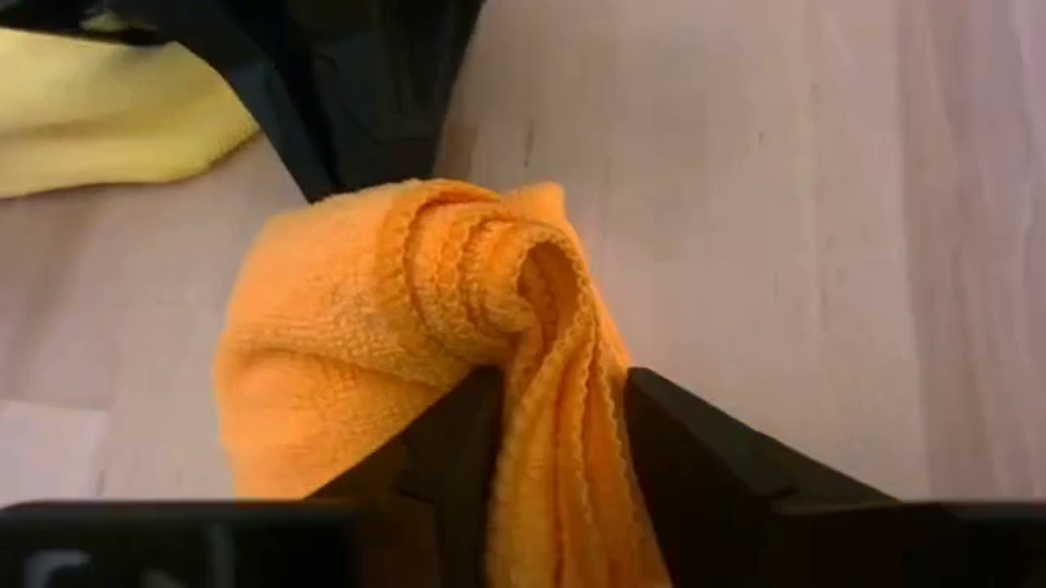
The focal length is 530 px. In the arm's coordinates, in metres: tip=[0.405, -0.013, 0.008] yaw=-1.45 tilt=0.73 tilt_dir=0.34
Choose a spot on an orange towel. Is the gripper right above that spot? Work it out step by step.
Orange towel: at (415, 283)
Spot straight below the gripper: (571, 386)
Error right in the image ≈ -0.025 m
Error up in the image ≈ 0.015 m
Image right, in the arm's axes = (cos(yaw), sin(yaw)) = (cos(-1.45), sin(-1.45)) = (0.121, -0.993)
Image up, in the arm's axes = (-sin(yaw), cos(yaw)) = (0.993, 0.121)
Move = error right · image right + error up · image up = -0.025 · (0.121, -0.993) + 0.015 · (0.993, 0.121) = (0.012, 0.027) m
Target = tip + move = (0.405, -0.013) + (0.012, 0.027) = (0.417, 0.014) m
Distance to move = √(0.012² + 0.027²) = 0.030 m
Lined up (within 0.02 m)? 0.030 ≥ 0.02, so no
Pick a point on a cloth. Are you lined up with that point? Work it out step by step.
Cloth: at (121, 113)
Spot straight below the gripper: (571, 386)
Error right in the image ≈ -0.131 m
Error up in the image ≈ 0.084 m
Image right, in the arm's axes = (cos(yaw), sin(yaw)) = (cos(-1.45), sin(-1.45)) = (0.121, -0.993)
Image up, in the arm's axes = (-sin(yaw), cos(yaw)) = (0.993, 0.121)
Move = error right · image right + error up · image up = -0.131 · (0.121, -0.993) + 0.084 · (0.993, 0.121) = (0.068, 0.140) m
Target = tip + move = (0.405, -0.013) + (0.068, 0.140) = (0.473, 0.127) m
Distance to move = √(0.068² + 0.140²) = 0.156 m
Lined up (within 0.02 m)? 0.156 ≥ 0.02, so no
